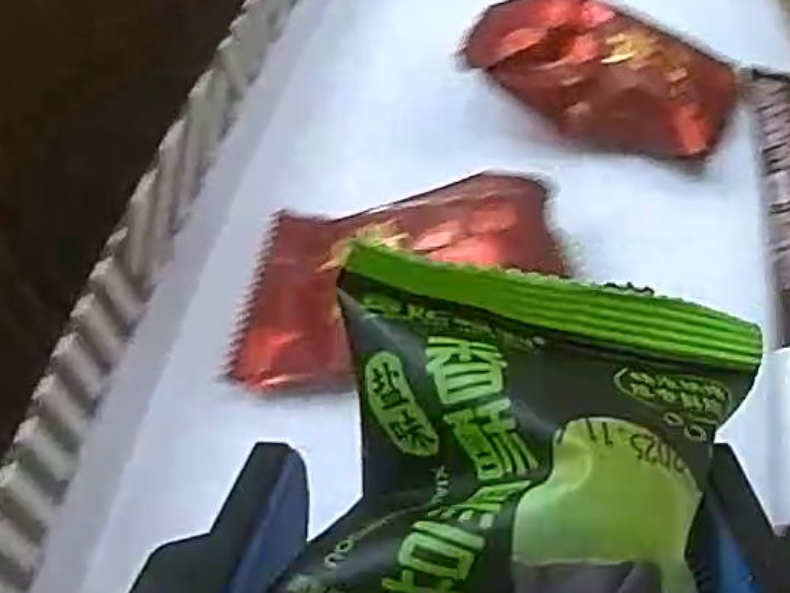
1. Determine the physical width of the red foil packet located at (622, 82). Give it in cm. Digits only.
3.8
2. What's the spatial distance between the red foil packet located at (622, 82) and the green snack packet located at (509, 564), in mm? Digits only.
159
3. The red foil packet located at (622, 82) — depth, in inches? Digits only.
8.9
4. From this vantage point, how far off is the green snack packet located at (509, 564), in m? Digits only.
0.092
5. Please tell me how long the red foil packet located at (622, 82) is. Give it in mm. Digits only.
72
